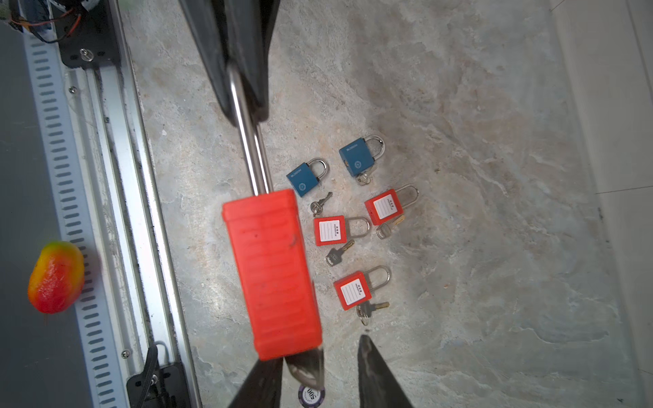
(1) If I draw an arrow from the gripper to the red padlock at [354, 288], does it point left or right?
Solution: right
(2) Should a stitched panorama frame go on the right or left edge to reveal more space on the red padlock at [354, 288]'s side of the gripper?
Solution: right
